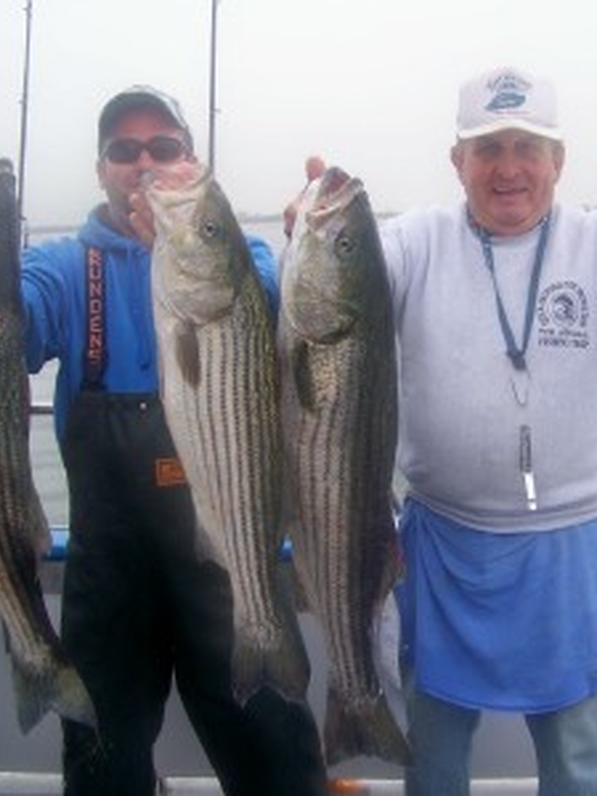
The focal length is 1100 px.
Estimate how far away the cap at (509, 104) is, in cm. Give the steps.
Opposite edges: (457, 104), (557, 104)
True size ~ 16.7 cm
Apparent size = 557 - 457 = 100 px
Distance = focal length * true size / apparent size = 1100 * 16.7 / 100 = 183.7 cm
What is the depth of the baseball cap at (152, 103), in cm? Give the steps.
Opposite edges: (98, 128), (191, 129)
True size ~ 16.5 cm
Apparent size = sqrt((191 - 98)**2 + (129 - 128)**2) = 93 px
Distance = focal length * true size / apparent size = 1100 * 16.5 / 93 = 195.2 cm
